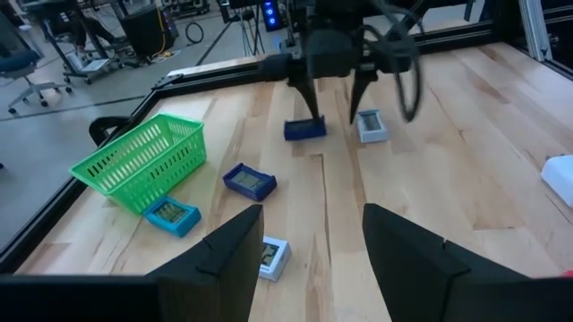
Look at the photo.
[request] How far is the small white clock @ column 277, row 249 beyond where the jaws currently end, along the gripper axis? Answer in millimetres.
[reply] 128 mm.
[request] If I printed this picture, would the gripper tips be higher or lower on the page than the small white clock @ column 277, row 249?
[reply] Higher.
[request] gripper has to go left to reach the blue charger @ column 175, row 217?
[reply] Yes.
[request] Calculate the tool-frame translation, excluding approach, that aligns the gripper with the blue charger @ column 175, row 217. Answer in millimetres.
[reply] Left: 141 mm, down: 117 mm.
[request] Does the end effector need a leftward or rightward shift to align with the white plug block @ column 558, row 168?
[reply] Right.
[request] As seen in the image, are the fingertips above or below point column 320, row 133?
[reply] Below.
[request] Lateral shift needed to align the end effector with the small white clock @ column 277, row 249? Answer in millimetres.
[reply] Left: 21 mm.
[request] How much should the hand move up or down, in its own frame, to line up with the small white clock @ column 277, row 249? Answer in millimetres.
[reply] Down: 111 mm.
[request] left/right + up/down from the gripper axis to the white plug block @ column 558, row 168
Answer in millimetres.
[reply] Right: 239 mm, down: 40 mm.
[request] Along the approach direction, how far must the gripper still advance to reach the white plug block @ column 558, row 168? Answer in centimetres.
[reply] 15.3 cm.
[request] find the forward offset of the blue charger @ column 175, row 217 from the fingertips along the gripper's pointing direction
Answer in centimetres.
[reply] 19.4 cm.
